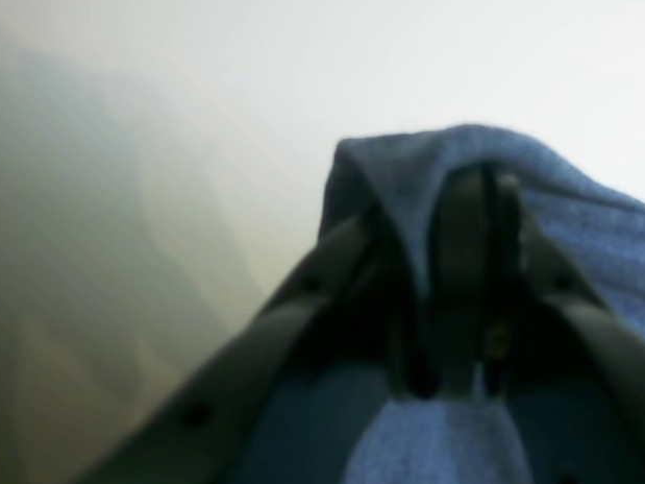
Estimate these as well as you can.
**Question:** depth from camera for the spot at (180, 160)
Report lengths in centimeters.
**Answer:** around 45.1 centimeters

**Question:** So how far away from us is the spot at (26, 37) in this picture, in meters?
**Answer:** around 0.446 meters

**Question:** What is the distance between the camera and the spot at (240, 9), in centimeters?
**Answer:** around 40.3 centimeters

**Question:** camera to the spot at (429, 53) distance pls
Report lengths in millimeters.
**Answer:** around 385 millimeters

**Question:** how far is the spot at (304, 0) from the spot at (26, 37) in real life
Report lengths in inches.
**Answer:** around 7.9 inches

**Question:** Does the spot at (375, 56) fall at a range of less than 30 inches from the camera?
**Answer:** yep

